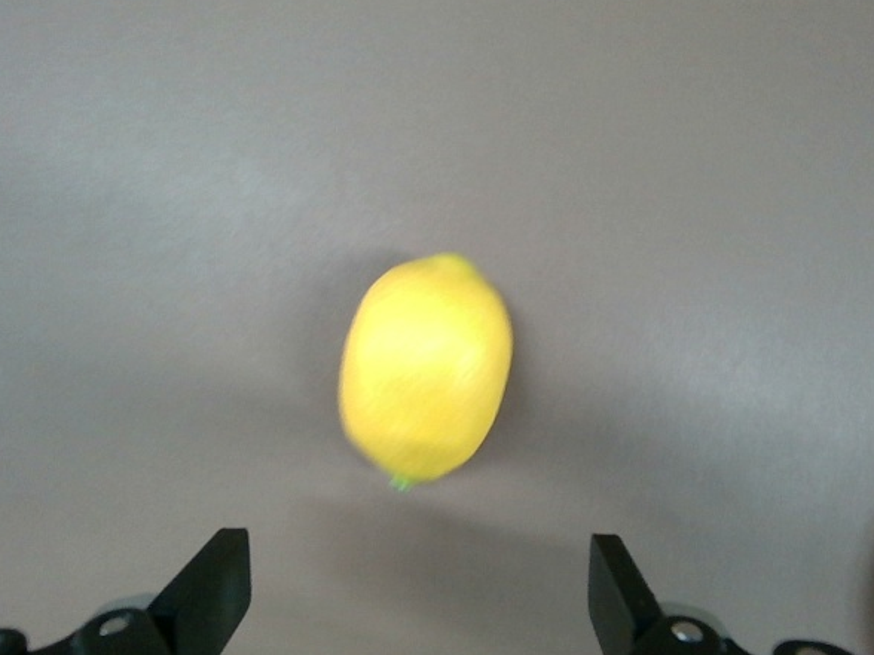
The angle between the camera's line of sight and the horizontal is 88 deg.
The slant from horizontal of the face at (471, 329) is 24 deg.
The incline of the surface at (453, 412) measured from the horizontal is 28 deg.
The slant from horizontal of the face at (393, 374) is 15 deg.
